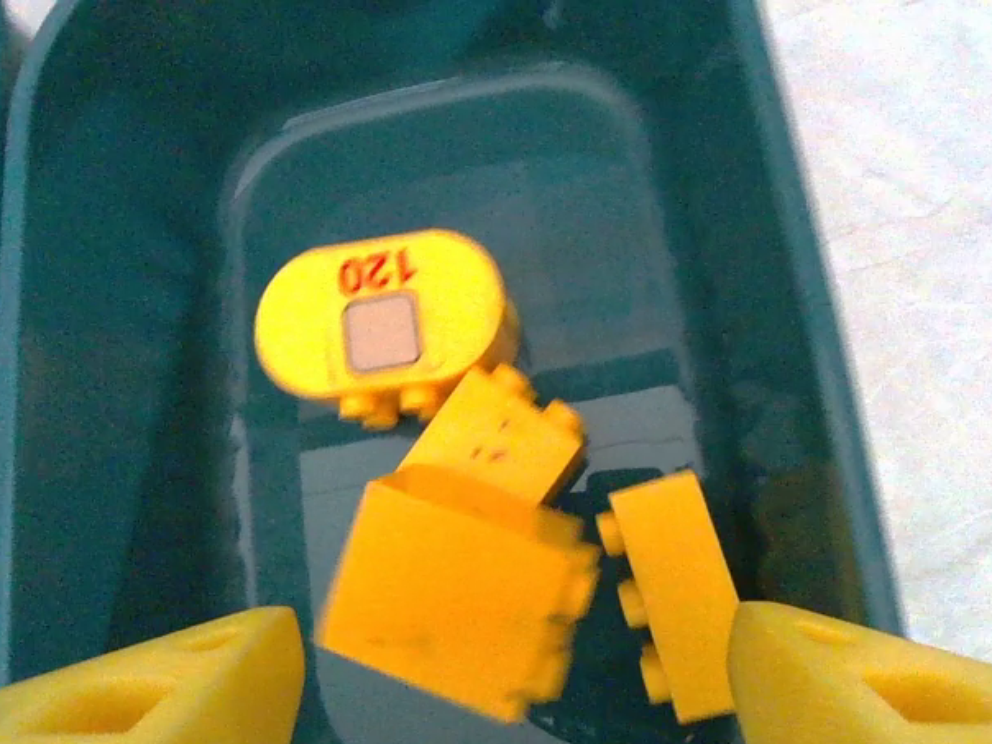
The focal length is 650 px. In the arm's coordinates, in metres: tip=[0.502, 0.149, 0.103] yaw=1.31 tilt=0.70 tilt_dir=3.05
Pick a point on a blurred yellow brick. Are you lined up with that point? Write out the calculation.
Blurred yellow brick: at (454, 600)
Where the gripper would land if lowered straight down: (534, 618)
Gap right in the image ≈ -0.015 m
Gap up in the image ≈ 0.003 m
Image right, in the arm's axes = (cos(yaw), sin(yaw)) = (cos(1.31), sin(1.31)) = (0.258, 0.966)
Image up, in the arm's axes = (-sin(yaw), cos(yaw)) = (-0.966, 0.258)
Move = gap right * image right + gap up * image up = -0.015 * (0.258, 0.966) + 0.003 * (-0.966, 0.258) = (-0.007, -0.014) m
New position = tip + move = (0.502, 0.149) + (-0.007, -0.014) = (0.495, 0.135) m
Length of the move = sqrt((-0.007)^2 + (-0.014)^2) = 0.016 m
Lined up (within 0.02 m)? 0.016 < 0.02, so yes
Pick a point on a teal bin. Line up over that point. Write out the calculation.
Teal bin: at (117, 329)
Where the gripper would land if lowered straight down: (534, 618)
Gap right in the image ≈ -0.105 m
Gap up in the image ≈ 0.067 m
Image right, in the arm's axes = (cos(yaw), sin(yaw)) = (cos(1.31), sin(1.31)) = (0.258, 0.966)
Image up, in the arm's axes = (-sin(yaw), cos(yaw)) = (-0.966, 0.258)
Move = gap right * image right + gap up * image up = -0.105 * (0.258, 0.966) + 0.067 * (-0.966, 0.258) = (-0.092, -0.084) m
New position = tip + move = (0.502, 0.149) + (-0.092, -0.084) = (0.410, 0.065) m
Length of the move = sqrt((-0.092)^2 + (-0.084)^2) = 0.125 m
Lined up to begin with (within 0.02 m)? 0.125 >= 0.02, so no
